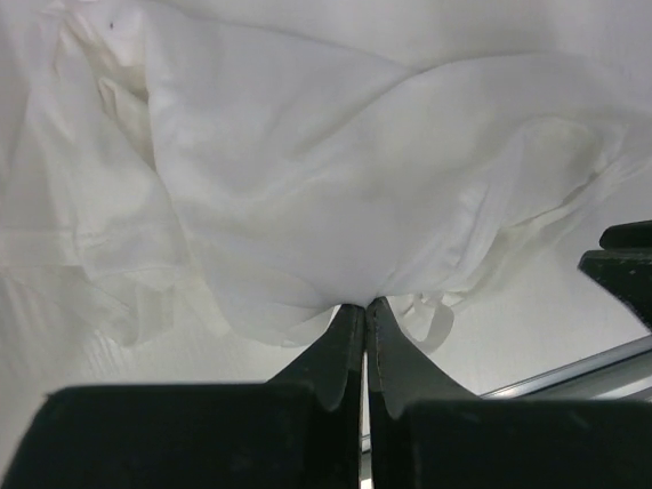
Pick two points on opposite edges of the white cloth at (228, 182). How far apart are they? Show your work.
Physical size ≈ 28.5 cm
Opposite edges: (16, 155), (570, 228)
Size in pixels = sqrt((570 - 16)^2 + (228 - 155)^2) = 559 px
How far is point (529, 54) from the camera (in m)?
0.230
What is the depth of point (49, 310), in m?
0.213
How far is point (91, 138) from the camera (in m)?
0.193
